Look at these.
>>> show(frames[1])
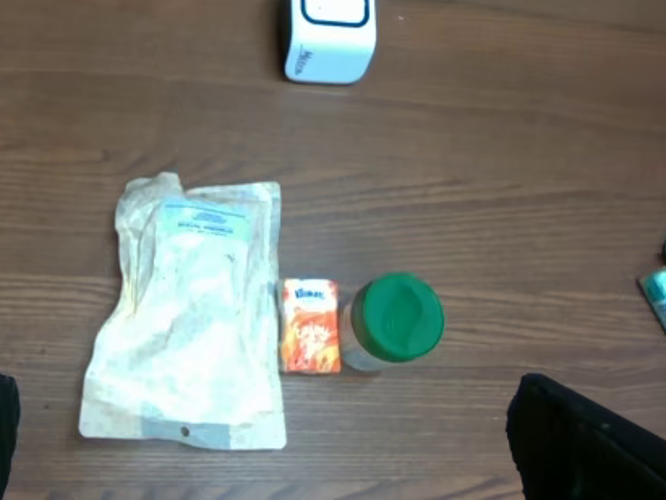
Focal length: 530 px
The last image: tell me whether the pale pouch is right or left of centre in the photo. Left
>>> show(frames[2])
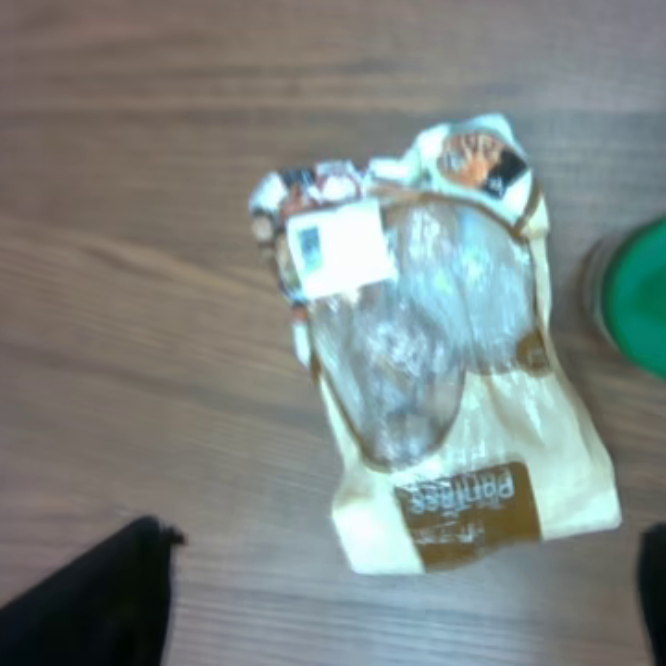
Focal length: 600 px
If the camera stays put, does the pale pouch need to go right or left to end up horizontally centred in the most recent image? Left
